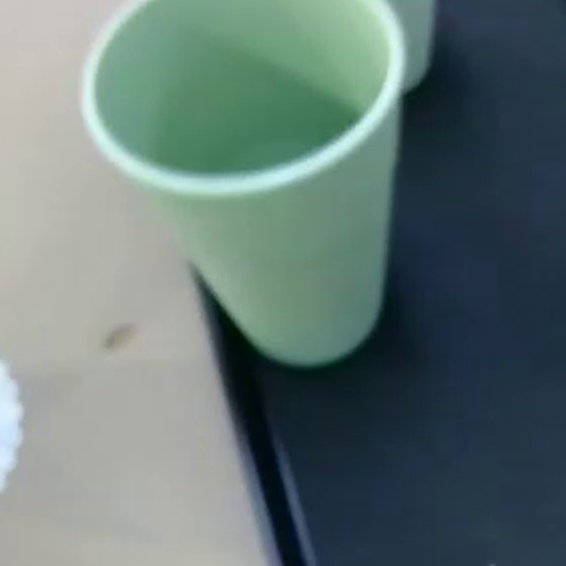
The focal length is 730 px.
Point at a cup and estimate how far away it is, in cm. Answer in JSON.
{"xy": [243, 85], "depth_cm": 24.3}
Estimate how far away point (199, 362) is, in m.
0.336
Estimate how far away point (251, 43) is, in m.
0.223
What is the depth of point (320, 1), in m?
0.197
